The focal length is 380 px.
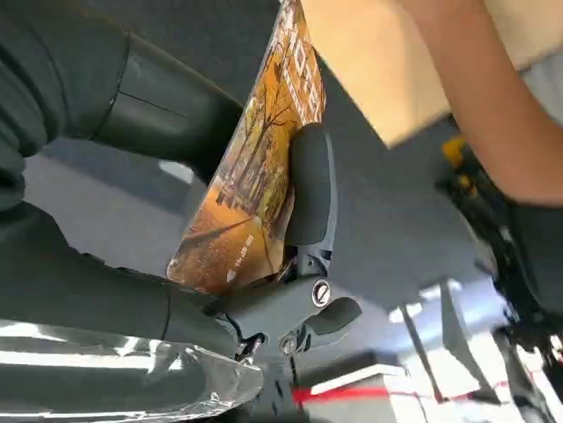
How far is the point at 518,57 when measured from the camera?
465 mm

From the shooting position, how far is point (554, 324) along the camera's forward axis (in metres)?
1.380

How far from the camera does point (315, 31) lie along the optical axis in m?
0.386

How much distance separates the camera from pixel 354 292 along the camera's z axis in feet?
9.105

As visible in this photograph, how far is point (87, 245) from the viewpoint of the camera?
1769 millimetres

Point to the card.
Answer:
(260,167)
